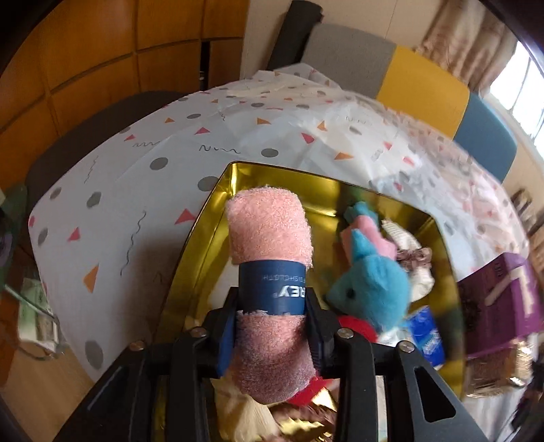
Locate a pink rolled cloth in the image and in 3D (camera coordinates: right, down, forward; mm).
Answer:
(272, 254), at (1, 9, 104)

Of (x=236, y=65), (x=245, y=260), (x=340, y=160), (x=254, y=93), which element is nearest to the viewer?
(x=245, y=260)

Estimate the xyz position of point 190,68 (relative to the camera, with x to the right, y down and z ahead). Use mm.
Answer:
(-394, -841, 727)

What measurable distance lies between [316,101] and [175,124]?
340 millimetres

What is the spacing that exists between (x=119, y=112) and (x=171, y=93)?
0.578 feet

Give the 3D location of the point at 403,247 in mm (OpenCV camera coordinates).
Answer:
(154, 11, 206)

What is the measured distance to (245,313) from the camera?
3.83 inches

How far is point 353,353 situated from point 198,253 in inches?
5.96

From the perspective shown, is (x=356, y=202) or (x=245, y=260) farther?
(x=356, y=202)

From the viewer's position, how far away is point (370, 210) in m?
0.237

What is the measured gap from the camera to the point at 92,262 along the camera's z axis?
17.7cm

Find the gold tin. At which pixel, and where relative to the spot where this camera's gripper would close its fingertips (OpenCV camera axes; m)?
(217,190), offset (-0.051, -0.081, 0.069)

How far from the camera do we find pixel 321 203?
0.250 metres

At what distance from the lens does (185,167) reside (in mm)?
279

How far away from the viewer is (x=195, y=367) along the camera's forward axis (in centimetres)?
5.8

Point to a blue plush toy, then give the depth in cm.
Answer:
(370, 289), 13.6 cm

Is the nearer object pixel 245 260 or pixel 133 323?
pixel 245 260

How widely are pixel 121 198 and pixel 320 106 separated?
1.473 ft

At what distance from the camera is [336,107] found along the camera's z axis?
40.8 cm

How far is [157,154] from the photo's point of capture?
293 millimetres
